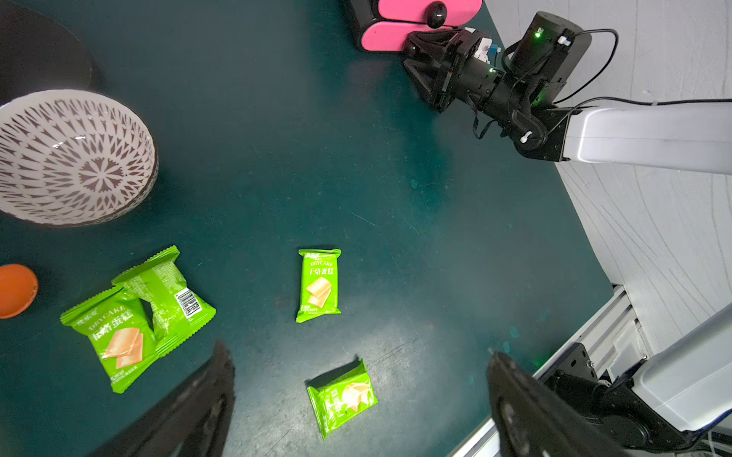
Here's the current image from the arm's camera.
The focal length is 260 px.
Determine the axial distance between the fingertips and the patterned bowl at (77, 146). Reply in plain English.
The patterned bowl lies ahead of the gripper tips, along the gripper axis, by 186 mm.
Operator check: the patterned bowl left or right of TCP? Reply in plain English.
To grasp the patterned bowl, the jaws have to slide left.
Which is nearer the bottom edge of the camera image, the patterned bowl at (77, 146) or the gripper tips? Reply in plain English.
The gripper tips are nearer the bottom of the camera image than the patterned bowl at (77, 146).
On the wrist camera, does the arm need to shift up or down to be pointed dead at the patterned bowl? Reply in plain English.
In this camera frame, the fingers aim at the patterned bowl once they move up.
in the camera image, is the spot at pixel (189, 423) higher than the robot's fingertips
No.
